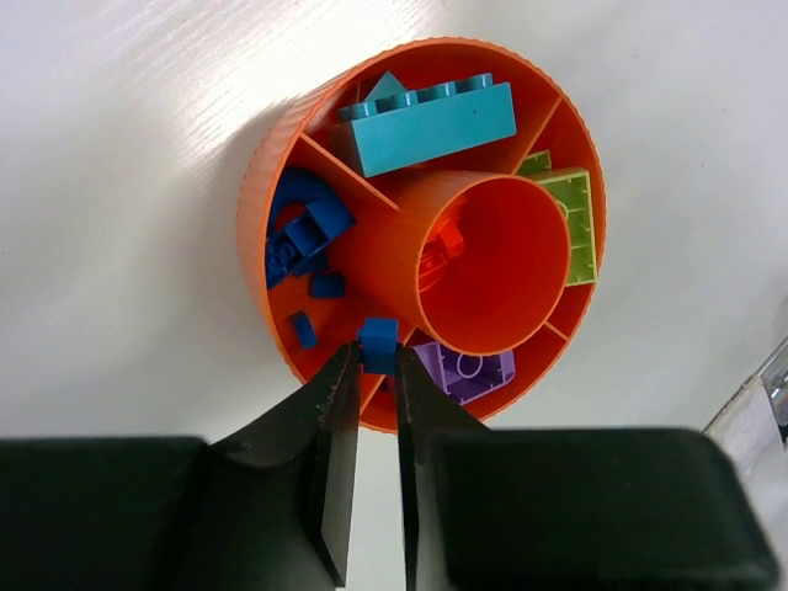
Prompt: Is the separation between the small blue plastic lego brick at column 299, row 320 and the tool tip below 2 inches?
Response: nope

